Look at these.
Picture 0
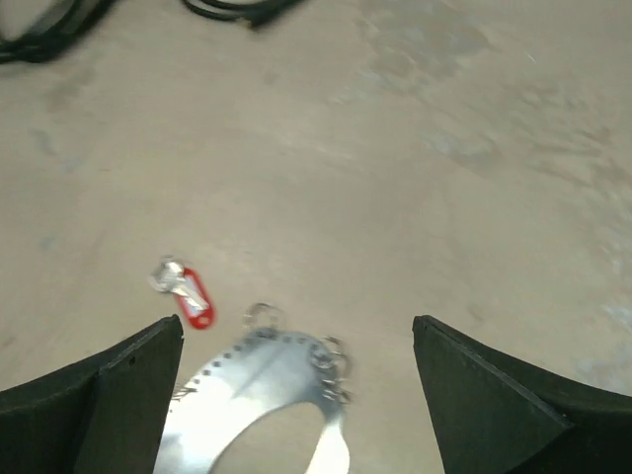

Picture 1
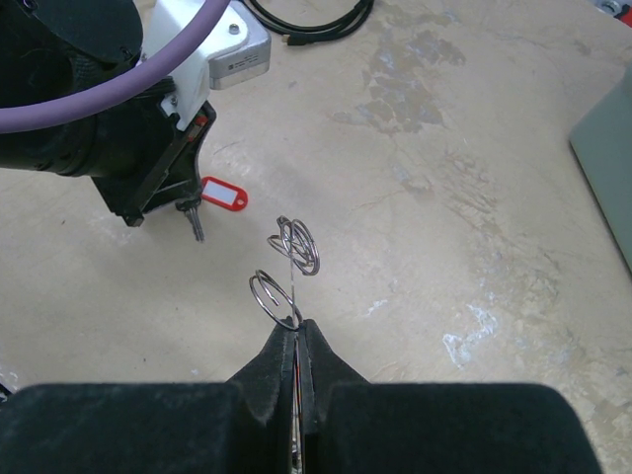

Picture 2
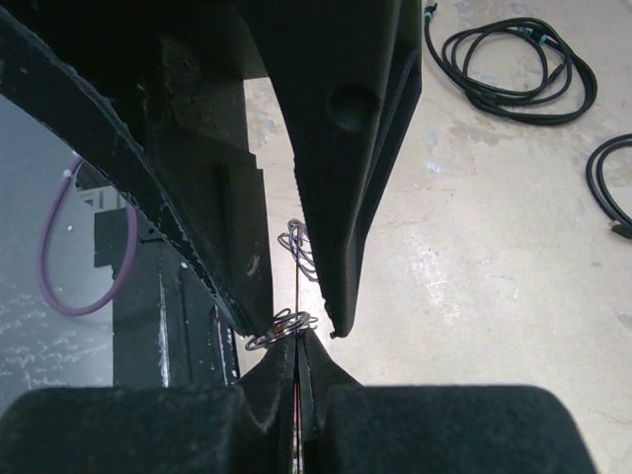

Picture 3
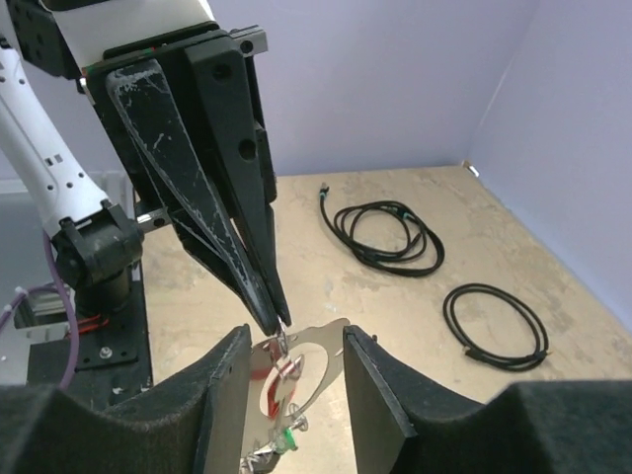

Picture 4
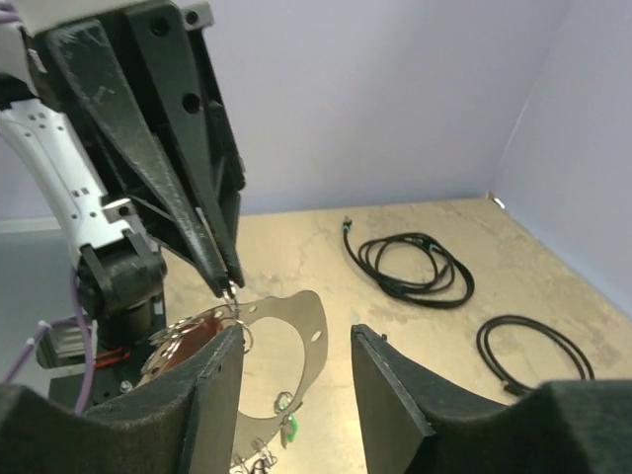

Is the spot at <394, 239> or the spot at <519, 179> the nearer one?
Of the spot at <519, 179> and the spot at <394, 239>, the one nearer the lens is the spot at <394, 239>.
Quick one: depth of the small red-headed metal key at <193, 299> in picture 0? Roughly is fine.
The small red-headed metal key at <193, 299> in picture 0 lies at roughly 12 inches from the camera.
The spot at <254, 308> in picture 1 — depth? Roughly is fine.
The spot at <254, 308> in picture 1 is at a depth of 14 inches.
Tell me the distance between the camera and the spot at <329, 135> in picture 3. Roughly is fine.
The picture puts the spot at <329, 135> in picture 3 at a depth of 34 inches.
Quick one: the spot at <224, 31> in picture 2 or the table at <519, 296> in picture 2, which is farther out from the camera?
Comparing the spot at <224, 31> in picture 2 and the table at <519, 296> in picture 2, the more distant object is the table at <519, 296> in picture 2.
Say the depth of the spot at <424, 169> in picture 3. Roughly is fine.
The spot at <424, 169> in picture 3 appears at a camera distance of 38 inches.
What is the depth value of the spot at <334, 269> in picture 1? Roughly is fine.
The spot at <334, 269> in picture 1 appears at a camera distance of 15 inches.
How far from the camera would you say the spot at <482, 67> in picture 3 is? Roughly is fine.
Seen from the camera, the spot at <482, 67> in picture 3 lies at a depth of 34 inches.
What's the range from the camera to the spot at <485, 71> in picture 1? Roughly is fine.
The range from the camera to the spot at <485, 71> in picture 1 is 19 inches.
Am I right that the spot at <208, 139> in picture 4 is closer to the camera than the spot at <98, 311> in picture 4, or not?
Yes.
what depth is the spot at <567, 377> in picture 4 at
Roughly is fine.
The spot at <567, 377> in picture 4 is at a depth of 23 inches.
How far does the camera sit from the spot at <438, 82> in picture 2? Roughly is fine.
The spot at <438, 82> in picture 2 lies at roughly 22 inches from the camera.
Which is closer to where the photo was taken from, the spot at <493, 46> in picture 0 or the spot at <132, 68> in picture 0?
The spot at <493, 46> in picture 0 and the spot at <132, 68> in picture 0 differ in depth, and the closer of them is the spot at <493, 46> in picture 0.
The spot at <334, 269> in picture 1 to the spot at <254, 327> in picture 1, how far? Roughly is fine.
The distance of the spot at <334, 269> in picture 1 from the spot at <254, 327> in picture 1 is about 3 inches.
